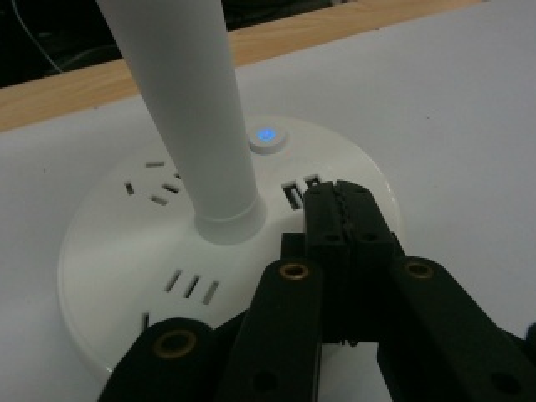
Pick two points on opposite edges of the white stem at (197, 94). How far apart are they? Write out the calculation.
Real size: about 2.2 cm
Edges: (151, 117), (235, 76)
Size in pixels = sqrt((235 - 151)^2 + (117 - 76)^2) = 93 px
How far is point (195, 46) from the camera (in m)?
0.071
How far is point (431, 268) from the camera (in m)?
0.073
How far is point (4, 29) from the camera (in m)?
1.271
